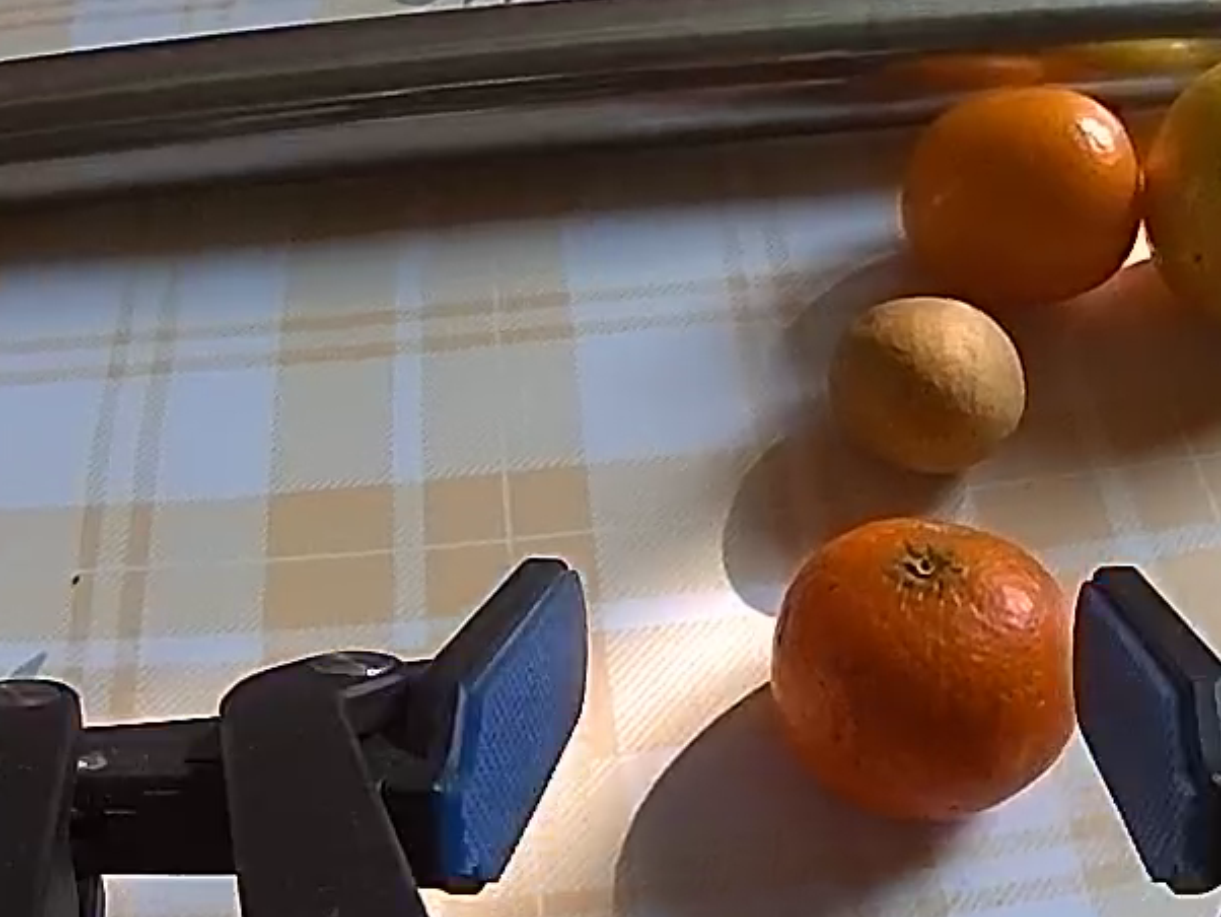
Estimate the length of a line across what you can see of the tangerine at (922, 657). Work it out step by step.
True size: about 3.7 cm
Edge pixels: (922, 518), (922, 818)
Size in the image = 818 - 518 = 300 px
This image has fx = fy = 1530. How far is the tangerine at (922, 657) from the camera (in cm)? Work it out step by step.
Depth = focal length * true size / size in the image = 1530 * 3.7 / 300 = 18.9 cm
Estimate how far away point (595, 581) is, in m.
0.210
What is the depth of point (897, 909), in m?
0.177
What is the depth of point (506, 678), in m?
0.111
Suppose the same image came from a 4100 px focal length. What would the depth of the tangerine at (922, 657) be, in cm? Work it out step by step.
Depth = focal length * true size / size in the image = 4100 * 3.7 / 300 = 50.6 cm
